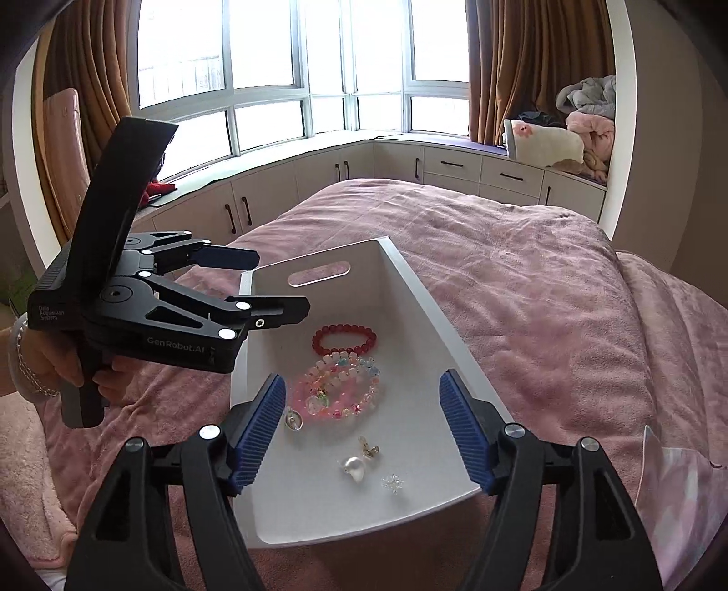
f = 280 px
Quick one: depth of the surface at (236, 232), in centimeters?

Close to 104.6 cm.

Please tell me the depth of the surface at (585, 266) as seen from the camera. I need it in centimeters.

Around 34.7 cm.

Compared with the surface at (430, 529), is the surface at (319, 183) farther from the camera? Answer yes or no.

Yes

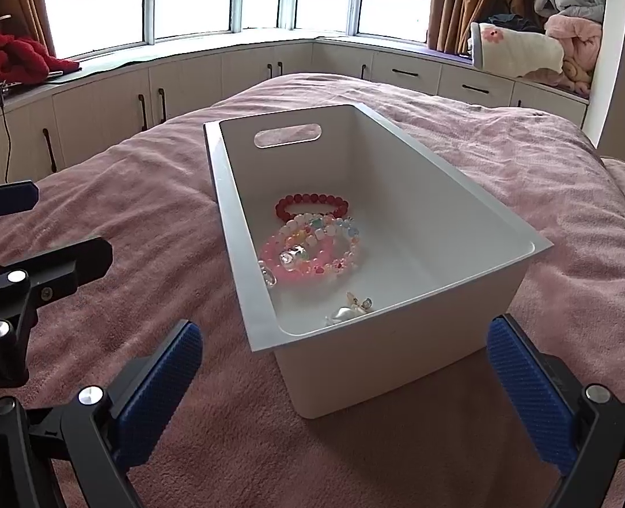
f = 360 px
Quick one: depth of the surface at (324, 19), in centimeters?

Close to 215.0 cm.

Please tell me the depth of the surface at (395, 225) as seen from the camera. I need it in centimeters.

Around 34.7 cm.

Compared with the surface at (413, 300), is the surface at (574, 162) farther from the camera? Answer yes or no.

Yes

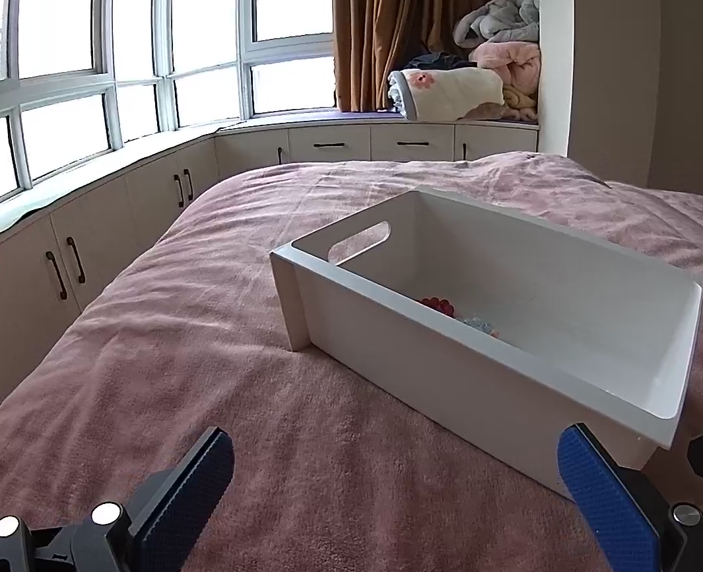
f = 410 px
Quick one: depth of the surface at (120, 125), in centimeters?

Close to 178.1 cm.

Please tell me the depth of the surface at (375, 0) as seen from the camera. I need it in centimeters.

Around 168.2 cm.

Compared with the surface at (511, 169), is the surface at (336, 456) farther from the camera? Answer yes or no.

No

